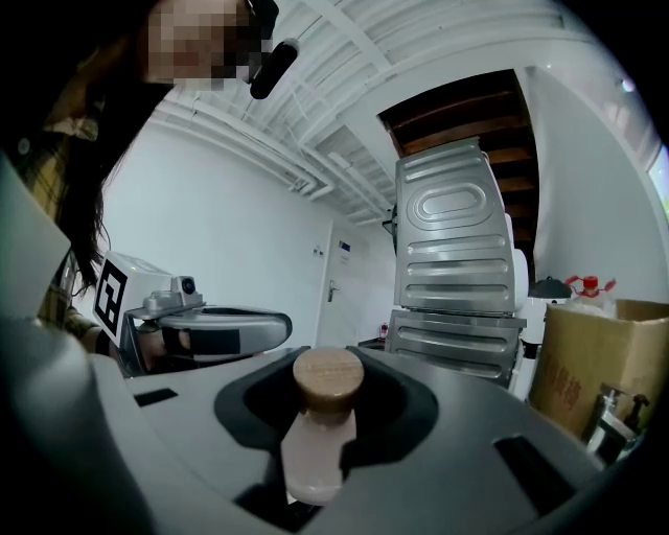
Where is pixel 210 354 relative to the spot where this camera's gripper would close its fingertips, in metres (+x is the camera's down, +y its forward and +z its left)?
(0.012, -0.012, 0.086)

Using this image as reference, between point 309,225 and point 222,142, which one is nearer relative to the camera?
point 222,142

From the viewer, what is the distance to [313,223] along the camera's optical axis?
215.9 centimetres

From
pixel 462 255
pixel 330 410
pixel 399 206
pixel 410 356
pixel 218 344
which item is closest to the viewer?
pixel 330 410

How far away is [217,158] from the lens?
126.6 cm

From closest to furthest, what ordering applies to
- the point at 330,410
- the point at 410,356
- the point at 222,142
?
1. the point at 330,410
2. the point at 410,356
3. the point at 222,142

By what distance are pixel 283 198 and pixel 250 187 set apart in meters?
0.432

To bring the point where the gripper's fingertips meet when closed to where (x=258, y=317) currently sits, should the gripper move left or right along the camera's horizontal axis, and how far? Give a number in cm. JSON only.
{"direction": "left", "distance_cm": 5.1}

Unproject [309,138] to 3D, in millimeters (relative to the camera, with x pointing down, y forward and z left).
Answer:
(-1231, 1218, 206)

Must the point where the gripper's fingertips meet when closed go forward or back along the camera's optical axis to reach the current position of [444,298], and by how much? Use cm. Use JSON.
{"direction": "forward", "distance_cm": 40.1}

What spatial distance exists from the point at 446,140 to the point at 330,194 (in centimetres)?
174.4

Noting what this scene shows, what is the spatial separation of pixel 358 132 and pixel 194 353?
1733 mm

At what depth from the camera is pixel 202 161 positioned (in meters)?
1.158

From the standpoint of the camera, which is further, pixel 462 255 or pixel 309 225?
pixel 309 225

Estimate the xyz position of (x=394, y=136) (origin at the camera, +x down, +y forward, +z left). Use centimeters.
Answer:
(-120.3, 111.3, -56.5)

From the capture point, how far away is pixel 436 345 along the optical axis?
1.597ft

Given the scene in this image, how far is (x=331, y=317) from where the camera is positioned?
233.9cm

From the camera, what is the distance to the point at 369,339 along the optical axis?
3008mm

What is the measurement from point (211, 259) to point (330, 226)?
167.8 cm

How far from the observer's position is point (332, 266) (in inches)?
94.19

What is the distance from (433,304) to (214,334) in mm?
648

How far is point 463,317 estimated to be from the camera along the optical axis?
44.6 centimetres

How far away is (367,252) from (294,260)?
160.6 centimetres

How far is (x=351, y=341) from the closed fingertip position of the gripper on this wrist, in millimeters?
2837

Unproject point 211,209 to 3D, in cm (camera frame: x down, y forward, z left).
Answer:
(-59.7, 128.3, 119.0)

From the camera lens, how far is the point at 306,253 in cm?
207.5

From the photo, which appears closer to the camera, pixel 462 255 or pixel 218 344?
pixel 218 344
